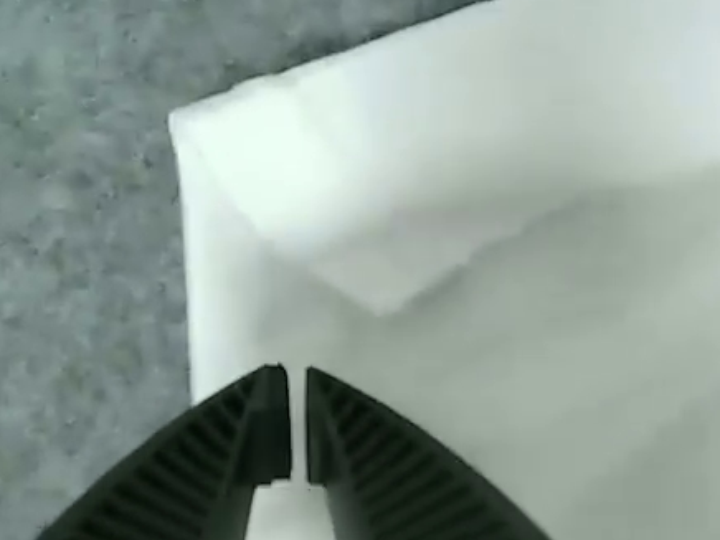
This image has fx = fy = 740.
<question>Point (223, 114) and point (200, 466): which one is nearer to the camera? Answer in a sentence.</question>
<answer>For point (223, 114) versus point (200, 466), closer to the camera is point (200, 466).</answer>
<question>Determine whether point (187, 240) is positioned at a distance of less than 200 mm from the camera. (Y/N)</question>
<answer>Y</answer>
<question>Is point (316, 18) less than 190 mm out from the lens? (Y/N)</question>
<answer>Y</answer>
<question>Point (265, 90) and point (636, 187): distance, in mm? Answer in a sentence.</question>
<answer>From point (265, 90) to point (636, 187) it is 67 mm.</answer>
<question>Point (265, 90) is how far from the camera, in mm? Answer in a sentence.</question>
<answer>Point (265, 90) lies at roughly 136 mm from the camera.</answer>
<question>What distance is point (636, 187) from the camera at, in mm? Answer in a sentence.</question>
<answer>The range from the camera to point (636, 187) is 127 mm.</answer>
